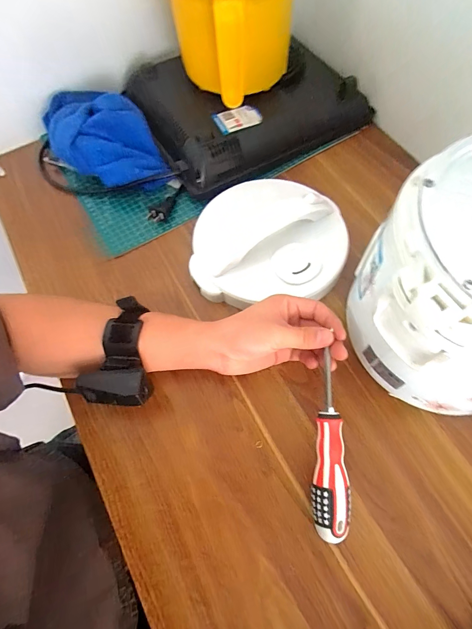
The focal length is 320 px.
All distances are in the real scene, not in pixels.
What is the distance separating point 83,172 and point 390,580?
639mm

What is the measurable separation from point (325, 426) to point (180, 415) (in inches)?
6.23

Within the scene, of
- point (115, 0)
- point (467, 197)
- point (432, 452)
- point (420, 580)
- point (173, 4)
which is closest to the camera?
point (467, 197)

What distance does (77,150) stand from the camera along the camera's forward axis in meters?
0.496

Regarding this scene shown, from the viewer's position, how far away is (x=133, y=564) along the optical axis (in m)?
0.296

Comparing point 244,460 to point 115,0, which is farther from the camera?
point 115,0

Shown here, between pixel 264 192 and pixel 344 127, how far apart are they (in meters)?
0.192

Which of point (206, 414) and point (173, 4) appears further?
point (173, 4)

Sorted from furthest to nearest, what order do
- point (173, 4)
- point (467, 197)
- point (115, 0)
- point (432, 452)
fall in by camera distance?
point (115, 0) > point (173, 4) > point (432, 452) > point (467, 197)

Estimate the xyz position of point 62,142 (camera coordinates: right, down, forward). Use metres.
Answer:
(-0.250, -0.248, 0.502)

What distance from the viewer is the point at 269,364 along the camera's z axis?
36.4 cm

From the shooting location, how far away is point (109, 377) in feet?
1.051

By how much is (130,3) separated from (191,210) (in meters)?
0.403

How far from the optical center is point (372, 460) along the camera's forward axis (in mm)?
318

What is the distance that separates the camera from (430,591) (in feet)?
0.865

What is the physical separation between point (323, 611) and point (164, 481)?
187 millimetres

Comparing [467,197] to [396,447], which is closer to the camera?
[467,197]

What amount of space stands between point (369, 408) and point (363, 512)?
0.104m

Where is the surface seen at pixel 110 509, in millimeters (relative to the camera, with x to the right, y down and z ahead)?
(-124, 196, 317)

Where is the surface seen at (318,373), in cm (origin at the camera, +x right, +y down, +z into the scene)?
(9.6, 7.0, 35.9)

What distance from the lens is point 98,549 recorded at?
11.44 inches

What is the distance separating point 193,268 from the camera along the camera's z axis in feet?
1.366

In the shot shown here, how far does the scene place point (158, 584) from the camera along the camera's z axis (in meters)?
0.287
